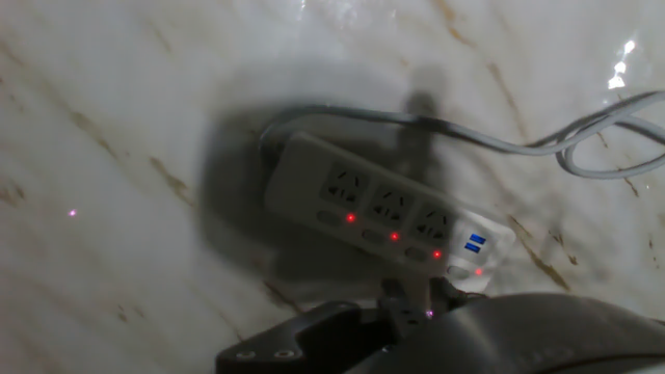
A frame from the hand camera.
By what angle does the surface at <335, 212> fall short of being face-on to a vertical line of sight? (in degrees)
3 deg

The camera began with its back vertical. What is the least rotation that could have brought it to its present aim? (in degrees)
73 deg

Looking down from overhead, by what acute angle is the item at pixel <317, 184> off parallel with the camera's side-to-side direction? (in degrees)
24 deg

